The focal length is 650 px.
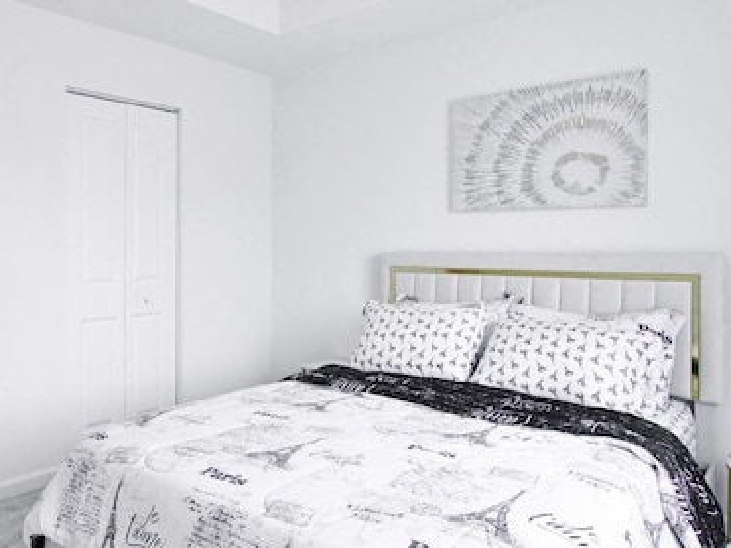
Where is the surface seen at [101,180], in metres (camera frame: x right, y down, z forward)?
(-1.49, -0.53, 3.47)

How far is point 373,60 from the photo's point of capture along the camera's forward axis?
3908 mm

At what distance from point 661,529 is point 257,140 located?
10.8 ft

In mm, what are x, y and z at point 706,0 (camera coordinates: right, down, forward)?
(1425, -1162, 2910)

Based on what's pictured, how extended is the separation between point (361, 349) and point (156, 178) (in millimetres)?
1648

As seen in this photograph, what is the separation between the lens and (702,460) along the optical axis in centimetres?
300

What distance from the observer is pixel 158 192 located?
150 inches

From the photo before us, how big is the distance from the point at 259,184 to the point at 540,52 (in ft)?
6.54

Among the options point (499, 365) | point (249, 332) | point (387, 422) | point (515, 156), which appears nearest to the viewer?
point (387, 422)

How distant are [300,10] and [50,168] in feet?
5.24

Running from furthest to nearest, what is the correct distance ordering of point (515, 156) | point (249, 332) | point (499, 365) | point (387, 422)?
point (249, 332) → point (515, 156) → point (499, 365) → point (387, 422)

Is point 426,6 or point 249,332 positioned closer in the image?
point 426,6

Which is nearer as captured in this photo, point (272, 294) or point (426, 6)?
point (426, 6)

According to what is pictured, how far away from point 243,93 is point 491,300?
7.10 feet

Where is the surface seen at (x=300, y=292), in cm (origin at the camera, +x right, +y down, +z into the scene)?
(-45, 12, 437)

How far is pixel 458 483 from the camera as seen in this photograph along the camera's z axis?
1.80m

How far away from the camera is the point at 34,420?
313 cm

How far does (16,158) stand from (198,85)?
4.34 ft

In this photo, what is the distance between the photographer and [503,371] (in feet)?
9.30

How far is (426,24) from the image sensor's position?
354cm

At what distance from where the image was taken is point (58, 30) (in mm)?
3133

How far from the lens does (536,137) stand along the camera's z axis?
334 centimetres

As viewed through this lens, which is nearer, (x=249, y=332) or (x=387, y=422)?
(x=387, y=422)
